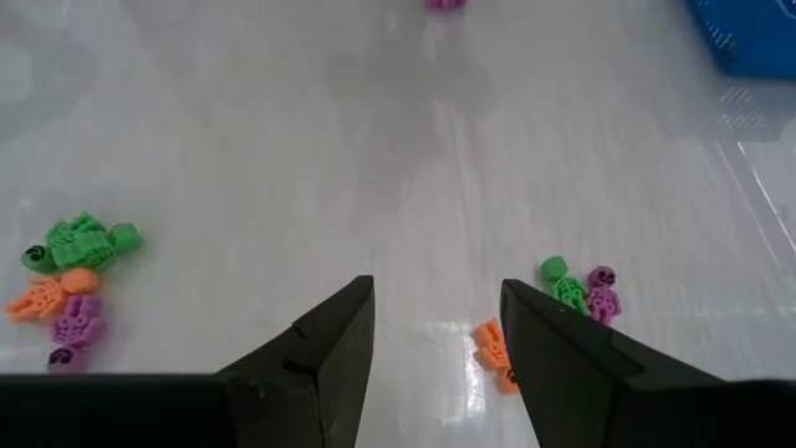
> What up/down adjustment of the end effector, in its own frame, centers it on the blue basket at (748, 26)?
Up by 8.8cm.
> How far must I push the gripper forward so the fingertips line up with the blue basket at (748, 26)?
About 23.1cm.
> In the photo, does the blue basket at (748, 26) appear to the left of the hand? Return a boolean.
False
